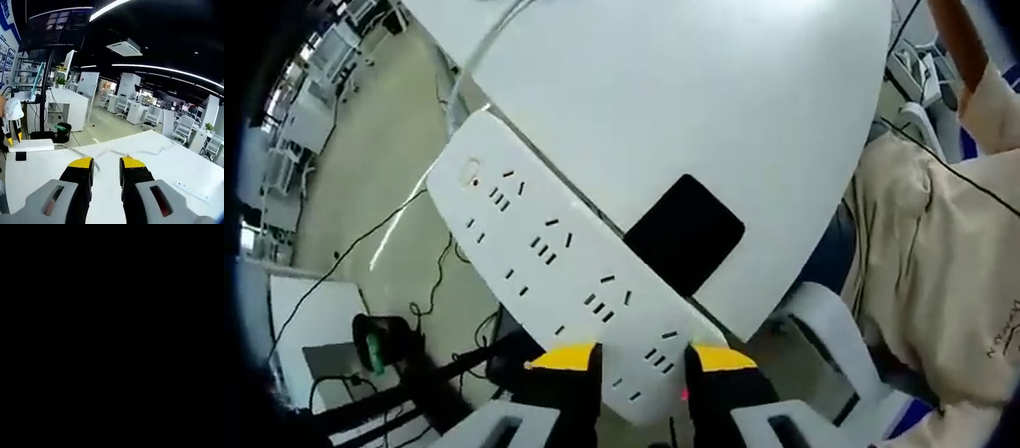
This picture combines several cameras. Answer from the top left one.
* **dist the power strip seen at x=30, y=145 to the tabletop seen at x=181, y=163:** 85cm
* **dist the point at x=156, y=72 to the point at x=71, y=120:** 459cm
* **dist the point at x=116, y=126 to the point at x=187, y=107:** 385cm
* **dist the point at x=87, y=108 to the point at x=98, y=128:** 61cm
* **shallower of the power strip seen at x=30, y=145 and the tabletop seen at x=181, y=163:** the power strip
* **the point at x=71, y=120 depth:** 184cm
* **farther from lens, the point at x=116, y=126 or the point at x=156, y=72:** the point at x=156, y=72
